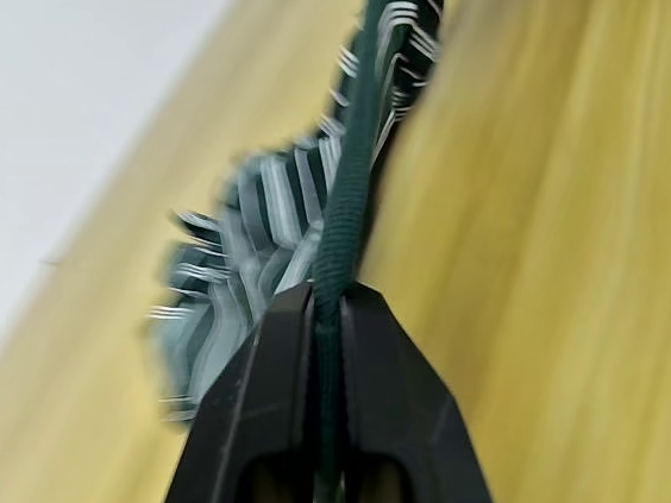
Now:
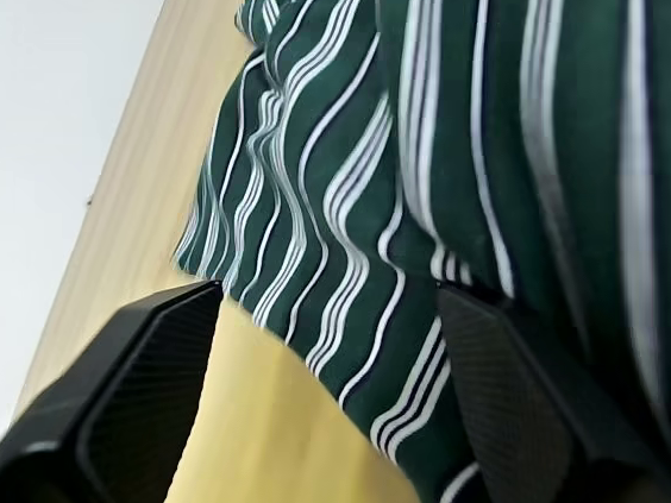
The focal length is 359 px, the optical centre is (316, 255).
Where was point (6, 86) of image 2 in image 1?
[14, 155]
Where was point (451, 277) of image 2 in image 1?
moved
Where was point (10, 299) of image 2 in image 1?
out of view
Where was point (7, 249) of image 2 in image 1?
out of view
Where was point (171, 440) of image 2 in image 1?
on the gripper
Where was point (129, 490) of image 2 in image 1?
on the gripper
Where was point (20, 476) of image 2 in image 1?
on the gripper
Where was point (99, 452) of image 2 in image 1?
on the gripper
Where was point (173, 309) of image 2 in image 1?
on the gripper
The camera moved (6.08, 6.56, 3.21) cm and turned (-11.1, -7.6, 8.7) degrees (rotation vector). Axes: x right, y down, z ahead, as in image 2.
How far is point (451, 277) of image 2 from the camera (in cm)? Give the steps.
Same point in image 1: it moved, so can't triangulate
Estimated depth ≈ 9.3 cm
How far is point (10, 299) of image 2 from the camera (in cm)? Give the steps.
Same point in image 1: out of view, so can't triangulate
Estimated depth ≈ 63.2 cm
